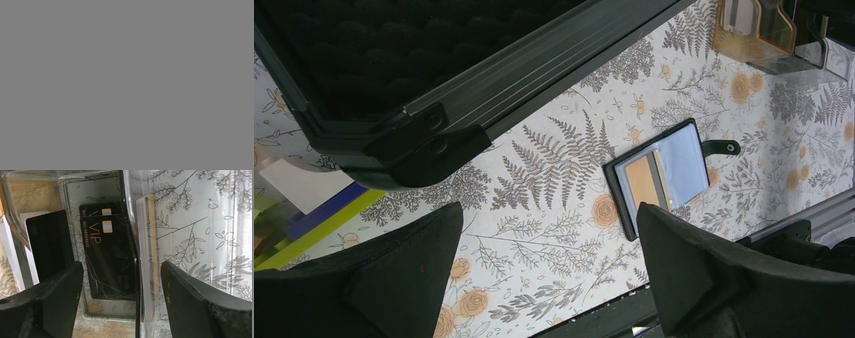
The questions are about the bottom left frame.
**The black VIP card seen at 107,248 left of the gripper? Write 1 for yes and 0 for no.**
1

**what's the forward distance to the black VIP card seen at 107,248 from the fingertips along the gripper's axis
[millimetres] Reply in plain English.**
The gripper's remaining advance to be level with the black VIP card seen at 107,248 is 32 mm.

